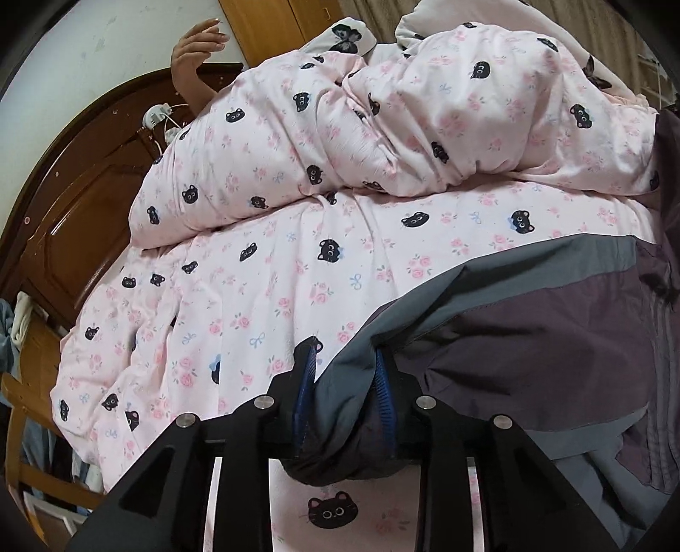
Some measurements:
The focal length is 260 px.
Q1. So how far away from us is the pink sheet @ 276,297 in this picture?
(A) 10.3 inches (B) 3.1 inches (C) 1.7 inches (D) 5.7 inches
A1. A

Q2. i need the depth for the heaped quilt @ 383,128
(A) 5.3 inches (B) 11.1 inches
A2. B

Q3. Which is nearest the camera out of the spot at 296,141 and the spot at 445,312?
(A) the spot at 445,312 (B) the spot at 296,141
A3. A

Q4. Camera-to-spot at 503,222 range?
(A) 3.6 inches (B) 5.9 inches (C) 9.8 inches
A4. C

Q5. How far into the scene is the spot at 365,259, counting from the camera?
(A) 5.4 inches (B) 10.6 inches (C) 3.9 inches (D) 7.6 inches
A5. B

Q6. Give me the range from the camera to the spot at 353,294.
(A) 5.5 inches (B) 9.7 inches
A6. B

Q7. Work out how far the spot at 298,255 is from the camera's viewpoint.
(A) 11.7 inches (B) 8.3 inches
A7. A

